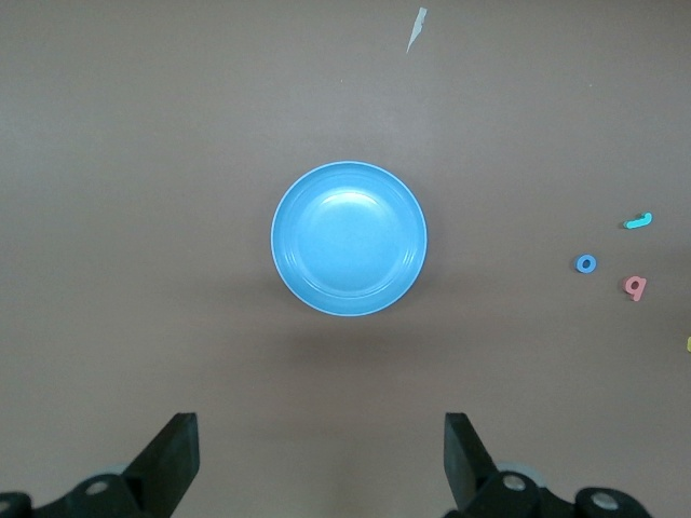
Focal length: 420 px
I'd like the distance from the camera to the spot at x=110, y=18.
(A) 20.3 inches
(B) 9.3 inches
(A)
the depth at the spot at x=273, y=17?
(A) 11.8 inches
(B) 20.2 inches
(B)
How far do you reckon the spot at x=110, y=18 is from the spot at x=273, y=17?
(A) 8.0 inches
(B) 14.3 inches
(C) 25.6 inches
(D) 45.6 inches
(A)
How far does the spot at x=146, y=472 lie from the point of view of this shot?
(A) 2.2 inches
(B) 1.1 inches
(C) 4.5 inches
(D) 0.6 inches
(C)
Would you say the spot at x=668, y=146 sits under 40 inches away from the camera?
(A) Yes
(B) No
(A)
